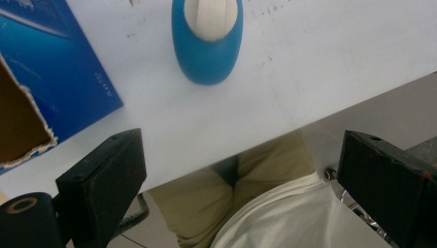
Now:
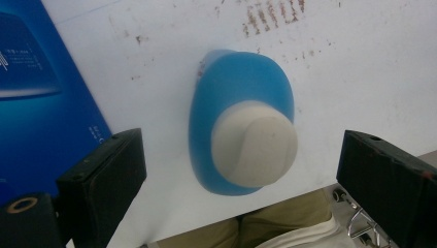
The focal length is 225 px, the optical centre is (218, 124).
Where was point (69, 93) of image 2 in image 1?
[77, 43]
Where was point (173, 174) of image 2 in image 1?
[167, 120]
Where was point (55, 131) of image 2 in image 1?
[69, 63]
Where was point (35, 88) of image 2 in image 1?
[53, 29]
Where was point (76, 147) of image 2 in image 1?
[86, 81]
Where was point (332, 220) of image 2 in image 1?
[315, 174]
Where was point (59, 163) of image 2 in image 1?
[74, 85]
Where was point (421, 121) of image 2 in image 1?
[373, 65]
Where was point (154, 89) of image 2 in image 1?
[146, 44]
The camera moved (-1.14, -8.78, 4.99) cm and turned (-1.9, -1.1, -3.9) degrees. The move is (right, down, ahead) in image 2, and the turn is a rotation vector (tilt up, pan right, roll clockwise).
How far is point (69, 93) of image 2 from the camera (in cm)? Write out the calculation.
In image 1: (77, 43)
Lens distortion: small
Corrected for the turn = (77, 43) rotated by (1.9, 1.1, 3.9) degrees = (87, 26)
Shift in y = 26 - 93 = -67 px
Pixels from centre = 26 - 124 = -98 px
Depth = (focal length · move down - pixels from centre · move ahead) / shift = (225 · (-8.78) - (-98) · 4.99) / (-67) = (-1975.5 - (-489.02)) / (-67) = -1486.48 / (-67) = 22.2 cm
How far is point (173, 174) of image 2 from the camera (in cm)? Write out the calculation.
In image 1: (167, 120)
Lens distortion: small
Corrected for the turn = (167, 120) rotated by (1.9, 1.1, 3.9) degrees = (172, 109)
Shift in y = 109 - 174 = -65 px
Pixels from centre = 109 - 124 = -15 px
Depth = (focal length · move down - pixels from centre · move ahead) / shift = (225 · (-8.78) - (-15) · 4.99) / (-65) = (-1975.5 - (-74.85)) / (-65) = -1900.65 / (-65) = 29.2 cm
